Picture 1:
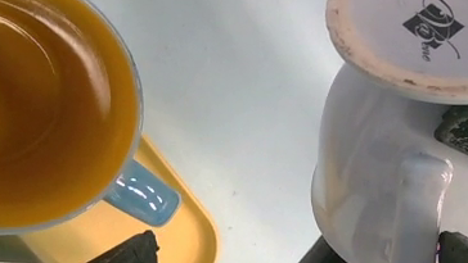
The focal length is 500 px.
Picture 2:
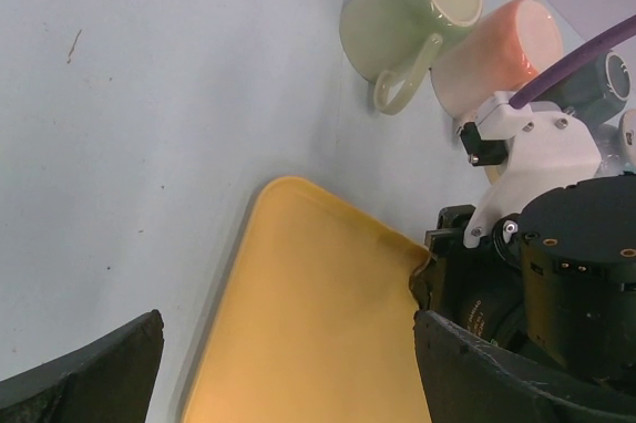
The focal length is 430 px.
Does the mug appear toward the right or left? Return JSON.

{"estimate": "right"}

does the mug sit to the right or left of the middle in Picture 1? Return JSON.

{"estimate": "left"}

